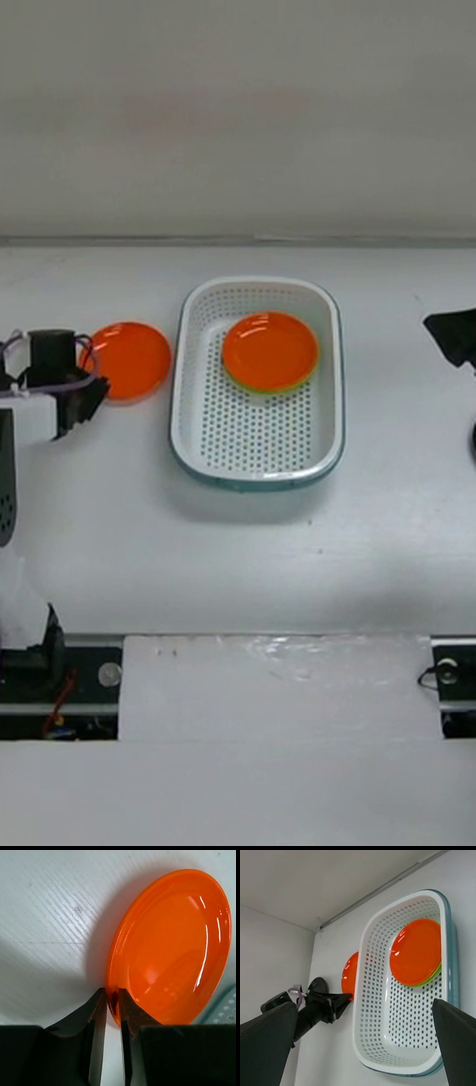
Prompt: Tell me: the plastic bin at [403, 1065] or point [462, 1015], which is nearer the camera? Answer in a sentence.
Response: Point [462, 1015] is in front.

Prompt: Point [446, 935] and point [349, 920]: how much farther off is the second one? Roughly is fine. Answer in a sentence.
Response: Point [349, 920] is farther by 45 centimeters.

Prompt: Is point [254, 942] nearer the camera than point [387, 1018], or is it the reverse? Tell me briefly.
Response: Point [387, 1018], it seems.

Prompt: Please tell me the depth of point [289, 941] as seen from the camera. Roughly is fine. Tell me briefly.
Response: Roughly 103 centimeters.

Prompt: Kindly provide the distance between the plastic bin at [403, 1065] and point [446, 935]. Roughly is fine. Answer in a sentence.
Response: I get 24 centimeters.

